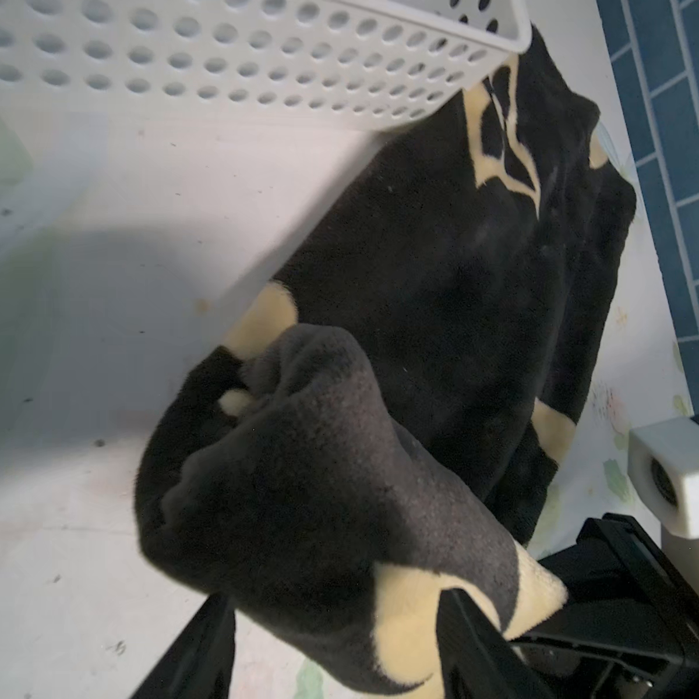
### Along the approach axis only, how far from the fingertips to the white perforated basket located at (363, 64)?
About 149 mm along the axis.

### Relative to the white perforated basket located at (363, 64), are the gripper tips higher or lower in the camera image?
The gripper tips are lower in the camera image.

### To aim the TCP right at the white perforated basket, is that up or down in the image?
Up.

